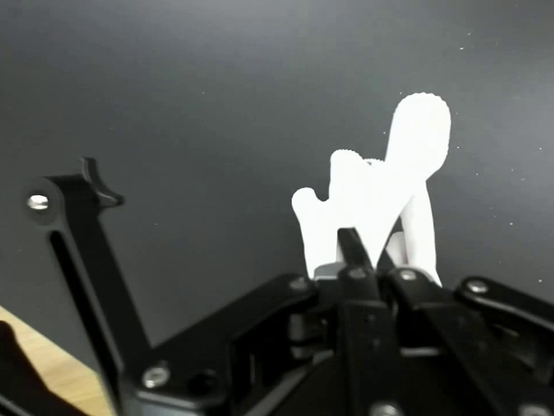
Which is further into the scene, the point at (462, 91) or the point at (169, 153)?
the point at (169, 153)
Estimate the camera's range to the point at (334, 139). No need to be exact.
40 cm
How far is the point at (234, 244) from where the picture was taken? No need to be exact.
44 cm
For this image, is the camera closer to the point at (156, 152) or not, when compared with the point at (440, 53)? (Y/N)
N
